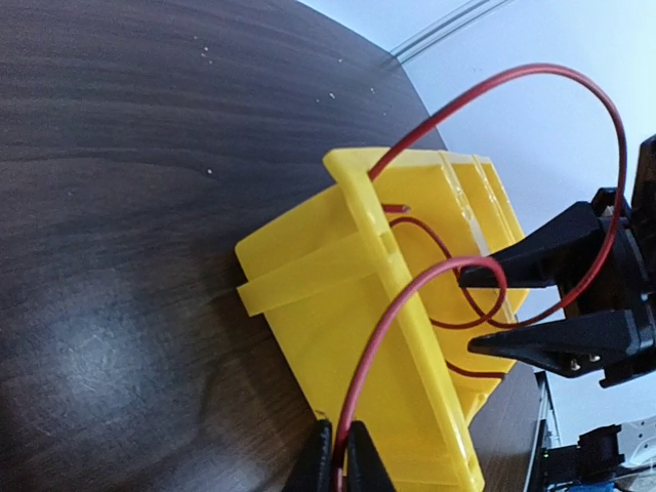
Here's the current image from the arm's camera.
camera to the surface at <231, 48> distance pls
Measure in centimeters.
21
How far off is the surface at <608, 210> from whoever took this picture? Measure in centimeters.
15
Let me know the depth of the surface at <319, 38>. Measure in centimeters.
33
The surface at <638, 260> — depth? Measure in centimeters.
12
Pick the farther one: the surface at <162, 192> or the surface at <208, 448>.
surface at <162, 192>
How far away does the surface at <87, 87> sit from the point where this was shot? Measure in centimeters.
12
